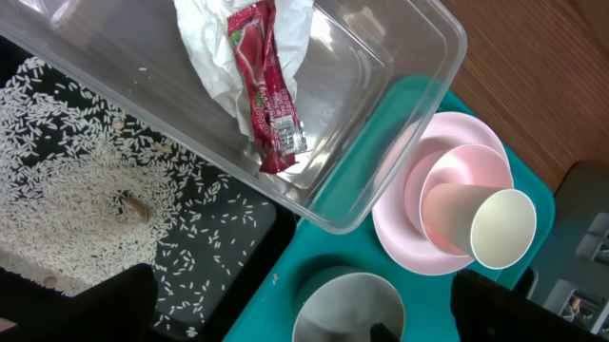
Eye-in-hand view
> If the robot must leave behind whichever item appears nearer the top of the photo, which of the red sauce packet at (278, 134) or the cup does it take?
the cup
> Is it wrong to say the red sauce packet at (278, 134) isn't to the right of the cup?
no
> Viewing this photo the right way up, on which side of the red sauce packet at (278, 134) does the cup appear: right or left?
right
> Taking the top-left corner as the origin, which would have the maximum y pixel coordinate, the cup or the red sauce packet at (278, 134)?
the cup
